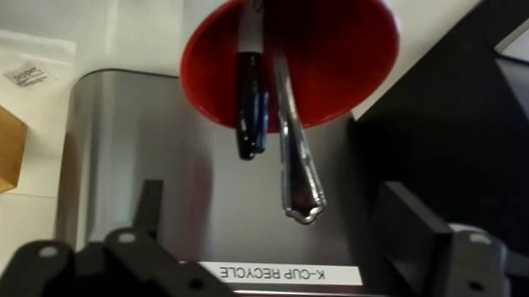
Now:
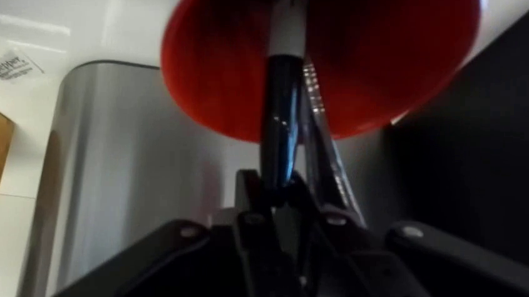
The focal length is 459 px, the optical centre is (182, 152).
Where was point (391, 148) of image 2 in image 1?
[355, 140]
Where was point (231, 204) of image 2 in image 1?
[221, 186]
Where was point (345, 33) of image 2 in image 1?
[307, 44]
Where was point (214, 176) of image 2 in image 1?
[206, 169]
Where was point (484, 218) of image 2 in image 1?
[430, 193]
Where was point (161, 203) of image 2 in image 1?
[163, 187]
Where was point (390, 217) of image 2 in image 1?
[354, 196]
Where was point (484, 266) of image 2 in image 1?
on the gripper
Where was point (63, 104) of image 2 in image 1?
[75, 107]
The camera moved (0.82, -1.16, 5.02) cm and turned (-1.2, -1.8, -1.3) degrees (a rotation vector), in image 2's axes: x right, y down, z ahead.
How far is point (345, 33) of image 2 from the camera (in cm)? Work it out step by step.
Match in image 1: (307, 44)
Lens distortion: small
Without the rotation = (307, 44) rotated by (1.2, 1.8, 1.3) degrees = (326, 36)
Disparity in x = 326 - 345 = -19 px
Pixels from centre = 326 - 182 = 144 px
Depth = (focal length * move right - pixels from centre * move ahead) / disparity = (459 * 0.82 - 144 * 5.02) / (-19) = (376.38 - 722.88) / (-19) = -346.5 / (-19) = 18.2 cm
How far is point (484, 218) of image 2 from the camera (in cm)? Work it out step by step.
Match in image 1: (430, 193)
Lens distortion: small
Without the rotation = (430, 193) rotated by (1.2, 1.8, 1.3) degrees = (448, 190)
Disparity in x = 448 - 484 = -36 px
Pixels from centre = 448 - 182 = 266 px
Depth = (focal length * move right - pixels from centre * move ahead) / disparity = (459 * 0.82 - 266 * 5.02) / (-36) = (376.38 - 1335.32) / (-36) = -958.94 / (-36) = 26.6 cm
